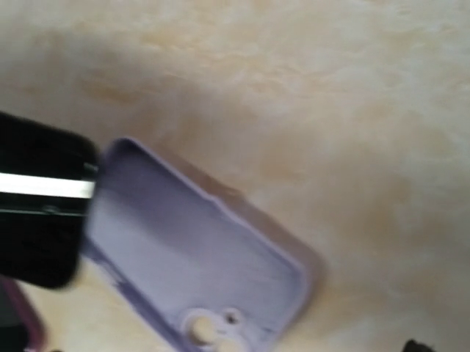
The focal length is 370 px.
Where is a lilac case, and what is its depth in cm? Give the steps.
Position in the image: (185, 258)
Opposite edges: (143, 317), (224, 201)
Apparent size = √((224 − 143)² + (317 − 201)²) = 141 px
Real size ≈ 8.1 cm
Distance from the camera = focal length × real size ÷ apparent size = 370 × 8.1 ÷ 141 = 21.3 cm
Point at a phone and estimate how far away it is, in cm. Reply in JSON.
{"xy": [48, 163], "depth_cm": 14.4}
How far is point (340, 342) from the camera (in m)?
0.164
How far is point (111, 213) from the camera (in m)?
0.231
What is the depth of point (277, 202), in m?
0.197
